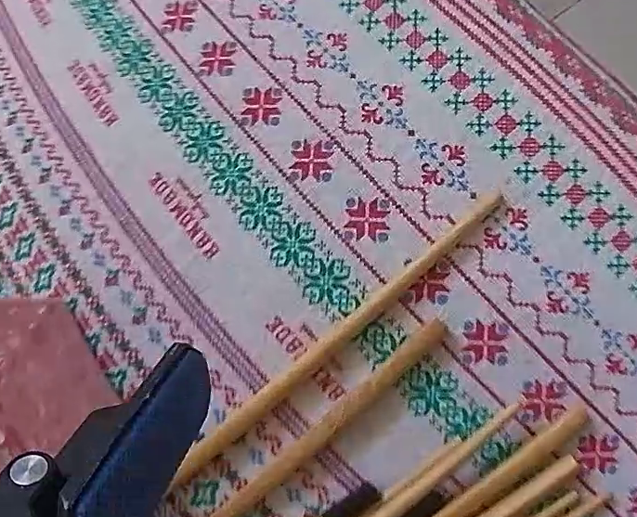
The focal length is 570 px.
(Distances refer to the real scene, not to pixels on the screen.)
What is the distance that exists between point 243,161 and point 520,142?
97mm

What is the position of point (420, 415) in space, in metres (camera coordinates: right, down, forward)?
(0.032, 0.053, 0.184)

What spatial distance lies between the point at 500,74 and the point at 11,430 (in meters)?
0.195

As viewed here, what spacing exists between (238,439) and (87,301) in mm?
79

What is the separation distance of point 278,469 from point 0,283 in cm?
14.5

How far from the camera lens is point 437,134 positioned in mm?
185

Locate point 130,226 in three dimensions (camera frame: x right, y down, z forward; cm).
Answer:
(-7.3, -1.0, 21.2)

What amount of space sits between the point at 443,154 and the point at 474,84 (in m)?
0.027

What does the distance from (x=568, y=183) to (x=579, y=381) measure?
67mm

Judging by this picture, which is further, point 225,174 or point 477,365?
point 225,174

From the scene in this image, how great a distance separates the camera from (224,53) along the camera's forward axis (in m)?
0.207

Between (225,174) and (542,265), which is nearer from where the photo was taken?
(542,265)

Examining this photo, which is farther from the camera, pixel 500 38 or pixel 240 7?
pixel 240 7

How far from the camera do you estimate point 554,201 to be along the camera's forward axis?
0.175 m

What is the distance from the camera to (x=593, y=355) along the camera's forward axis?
170mm

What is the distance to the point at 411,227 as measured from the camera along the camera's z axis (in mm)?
187

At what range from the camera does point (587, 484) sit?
0.554 feet

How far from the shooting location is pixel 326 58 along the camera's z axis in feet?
0.645

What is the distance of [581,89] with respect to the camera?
0.178 metres

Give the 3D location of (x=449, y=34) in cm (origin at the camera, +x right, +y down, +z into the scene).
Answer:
(4.4, -7.8, 18.5)

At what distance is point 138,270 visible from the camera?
21.0 centimetres
